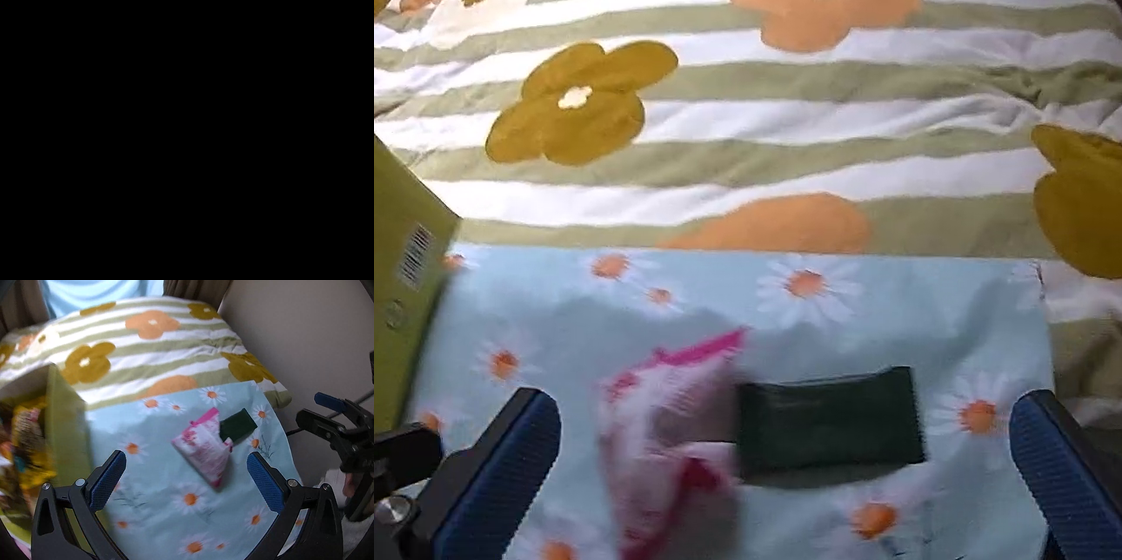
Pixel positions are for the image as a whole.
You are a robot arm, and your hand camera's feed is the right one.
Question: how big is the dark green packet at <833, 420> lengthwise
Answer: about 9.3 centimeters

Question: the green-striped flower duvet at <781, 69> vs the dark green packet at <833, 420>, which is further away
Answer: the green-striped flower duvet

